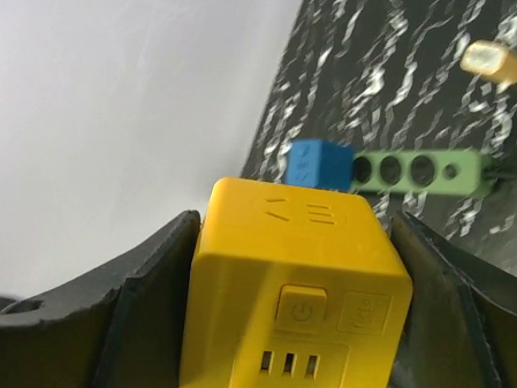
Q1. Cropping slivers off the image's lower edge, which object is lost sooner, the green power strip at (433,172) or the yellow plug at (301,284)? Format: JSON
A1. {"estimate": "the yellow plug"}

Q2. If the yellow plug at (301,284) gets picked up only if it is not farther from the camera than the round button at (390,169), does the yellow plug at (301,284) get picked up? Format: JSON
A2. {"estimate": "yes"}

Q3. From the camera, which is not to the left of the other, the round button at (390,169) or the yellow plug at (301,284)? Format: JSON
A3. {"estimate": "the round button"}

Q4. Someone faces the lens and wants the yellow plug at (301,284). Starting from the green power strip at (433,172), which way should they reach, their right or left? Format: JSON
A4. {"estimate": "right"}

